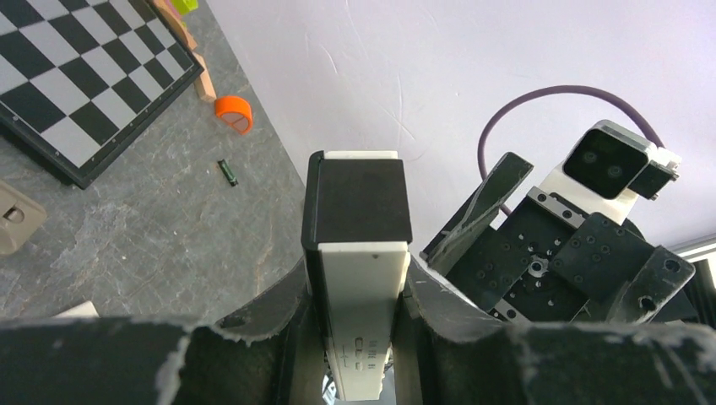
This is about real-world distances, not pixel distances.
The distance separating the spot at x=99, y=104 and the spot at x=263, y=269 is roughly eleven inches.
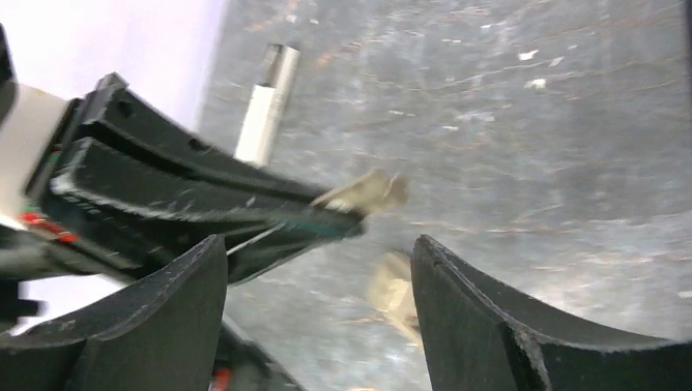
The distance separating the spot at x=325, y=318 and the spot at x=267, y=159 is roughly eight inches.
